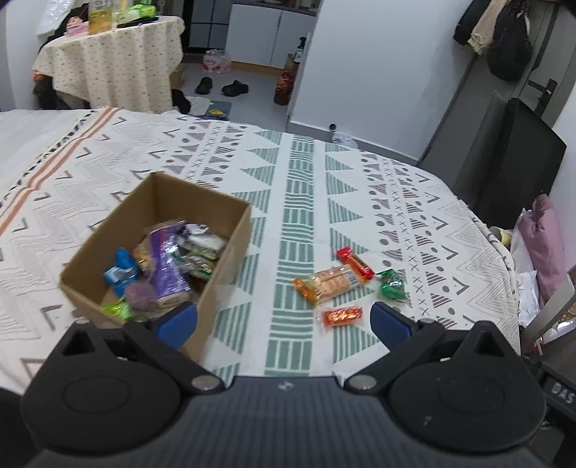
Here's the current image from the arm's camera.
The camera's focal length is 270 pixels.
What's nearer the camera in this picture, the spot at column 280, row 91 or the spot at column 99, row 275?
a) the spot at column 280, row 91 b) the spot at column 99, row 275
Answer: b) the spot at column 99, row 275
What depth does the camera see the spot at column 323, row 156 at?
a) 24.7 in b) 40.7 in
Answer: a) 24.7 in
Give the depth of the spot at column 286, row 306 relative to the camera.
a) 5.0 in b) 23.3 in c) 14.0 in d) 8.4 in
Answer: c) 14.0 in
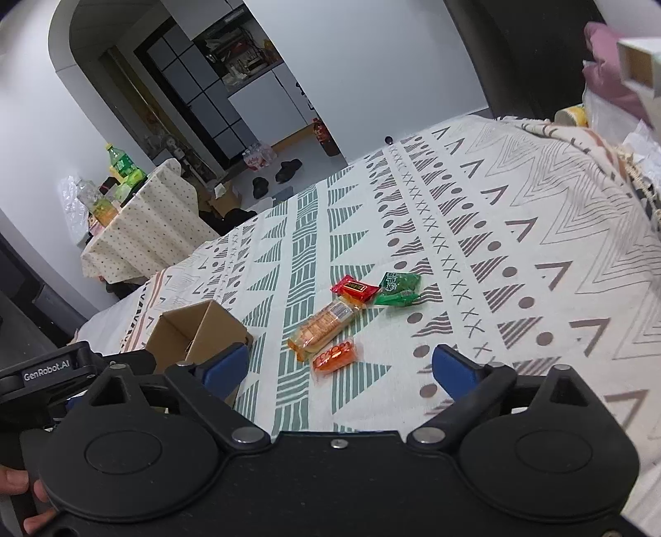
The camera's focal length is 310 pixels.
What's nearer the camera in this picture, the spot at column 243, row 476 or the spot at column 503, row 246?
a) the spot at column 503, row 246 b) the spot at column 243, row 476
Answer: b) the spot at column 243, row 476
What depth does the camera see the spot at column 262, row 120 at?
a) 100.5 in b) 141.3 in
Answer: a) 100.5 in
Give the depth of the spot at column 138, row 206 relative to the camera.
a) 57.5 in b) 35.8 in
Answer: b) 35.8 in
